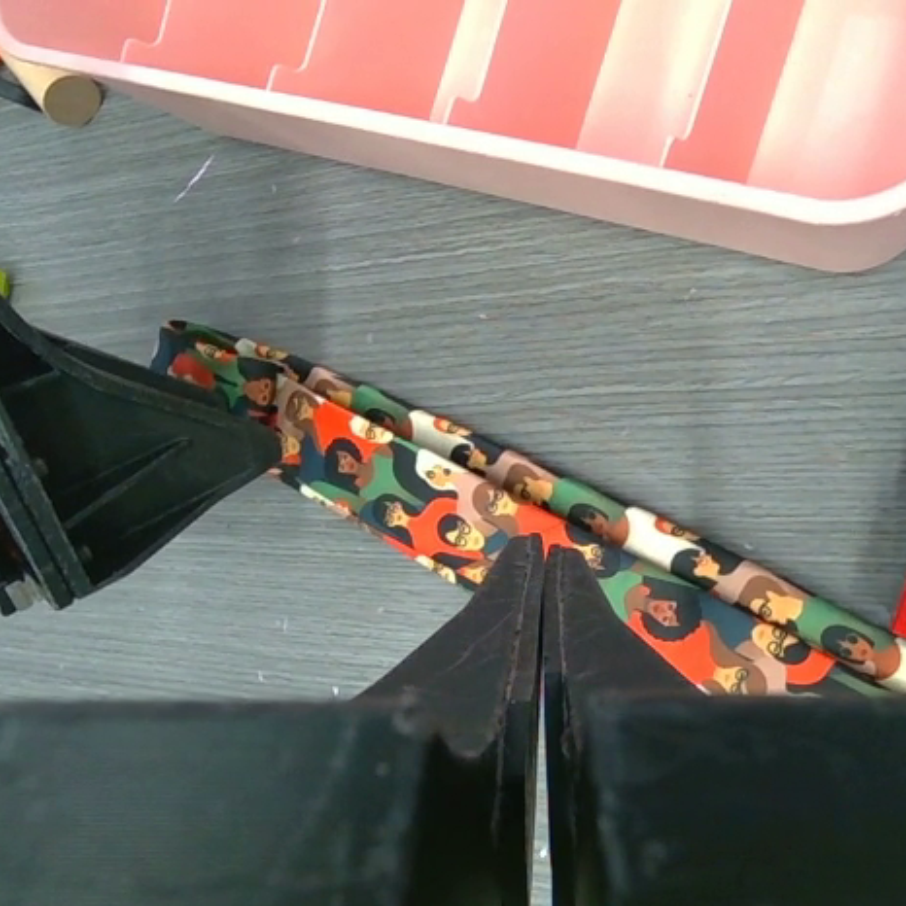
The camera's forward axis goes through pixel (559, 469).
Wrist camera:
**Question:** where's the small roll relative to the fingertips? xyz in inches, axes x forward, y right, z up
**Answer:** (8.3, -8.2, 6.7)

